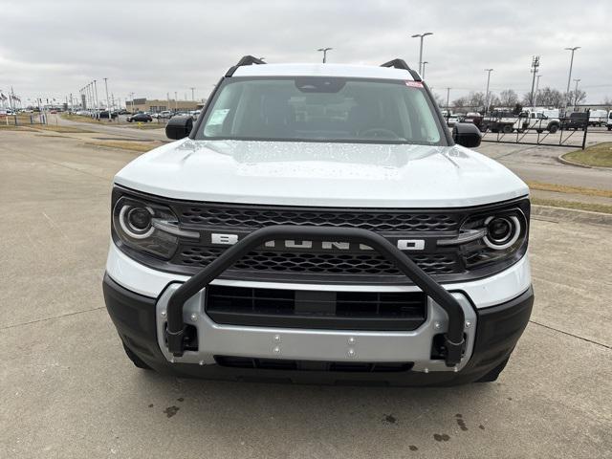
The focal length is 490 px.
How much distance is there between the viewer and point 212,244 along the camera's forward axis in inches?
79.5

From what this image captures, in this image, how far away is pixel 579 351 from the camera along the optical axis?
10.7ft

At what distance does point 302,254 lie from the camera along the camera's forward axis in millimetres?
2010

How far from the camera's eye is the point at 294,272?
202 cm

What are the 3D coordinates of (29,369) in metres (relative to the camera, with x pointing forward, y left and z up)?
(2.92, 1.67, -0.84)

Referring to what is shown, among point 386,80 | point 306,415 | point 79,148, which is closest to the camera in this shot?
point 306,415

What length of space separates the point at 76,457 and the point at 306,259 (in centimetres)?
142

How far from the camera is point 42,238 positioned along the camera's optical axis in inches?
223

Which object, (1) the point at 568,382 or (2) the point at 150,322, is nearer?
(2) the point at 150,322

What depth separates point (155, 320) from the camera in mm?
2025

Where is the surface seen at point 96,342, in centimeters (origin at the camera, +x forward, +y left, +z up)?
(327, 141, -76)

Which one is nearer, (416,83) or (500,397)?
(500,397)

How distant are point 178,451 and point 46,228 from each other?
4.81m

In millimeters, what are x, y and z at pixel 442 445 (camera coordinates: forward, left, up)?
(2342, -658, -1041)

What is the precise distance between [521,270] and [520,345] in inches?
54.2

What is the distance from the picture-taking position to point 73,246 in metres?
5.38

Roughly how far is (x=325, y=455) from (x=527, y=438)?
3.34ft

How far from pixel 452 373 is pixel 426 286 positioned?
49cm

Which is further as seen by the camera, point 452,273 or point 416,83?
point 416,83

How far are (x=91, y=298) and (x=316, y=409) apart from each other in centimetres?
230

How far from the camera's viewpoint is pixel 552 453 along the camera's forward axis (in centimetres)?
230

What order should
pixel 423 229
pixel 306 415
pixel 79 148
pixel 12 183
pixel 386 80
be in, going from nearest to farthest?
pixel 423 229
pixel 306 415
pixel 386 80
pixel 12 183
pixel 79 148

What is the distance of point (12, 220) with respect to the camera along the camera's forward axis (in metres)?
6.50
